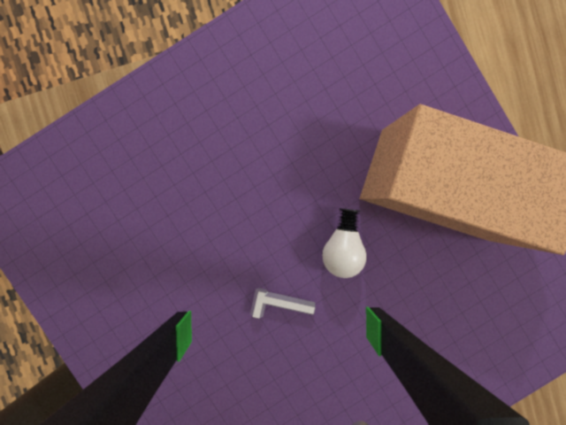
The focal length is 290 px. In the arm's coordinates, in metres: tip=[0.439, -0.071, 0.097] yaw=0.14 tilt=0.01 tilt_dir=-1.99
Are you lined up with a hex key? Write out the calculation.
Hex key: at (279, 302)
Spot straight below the gripper: (279, 289)
Error right in the picture ~ 0.000 m
Error up in the picture ~ -0.006 m
Picture right, in the arm's axes = (cos(yaw), sin(yaw)) = (cos(0.14), sin(0.14)) = (0.990, 0.140)
Picture up, in the arm's axes = (-sin(yaw), cos(yaw)) = (-0.140, 0.990)
Move = error right * picture right + error up * picture up = 0.000 * (0.990, 0.140) + (-0.006) * (-0.140, 0.990) = (0.001, -0.006) m
New position = tip + move = (0.439, -0.071) + (0.001, -0.006) = (0.440, -0.077) m
Distance to move = sqrt(0.001**2 + (-0.006)**2) = 0.006 m
Lined up (within 0.02 m)? 0.006 < 0.02, so yes
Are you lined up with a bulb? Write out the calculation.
Bulb: at (345, 247)
Spot straight below the gripper: (279, 289)
Error right in the picture ~ 0.041 m
Error up in the picture ~ 0.034 m
Picture right, in the arm's axes = (cos(yaw), sin(yaw)) = (cos(0.14), sin(0.14)) = (0.990, 0.140)
Picture up, in the arm's axes = (-sin(yaw), cos(yaw)) = (-0.140, 0.990)
Move = error right * picture right + error up * picture up = 0.041 * (0.990, 0.140) + 0.034 * (-0.140, 0.990) = (0.036, 0.039) m
New position = tip + move = (0.439, -0.071) + (0.036, 0.039) = (0.475, -0.032) m
Distance to move = sqrt(0.036**2 + 0.039**2) = 0.053 m
Lined up (within 0.02 m)? 0.053 >= 0.02, so no
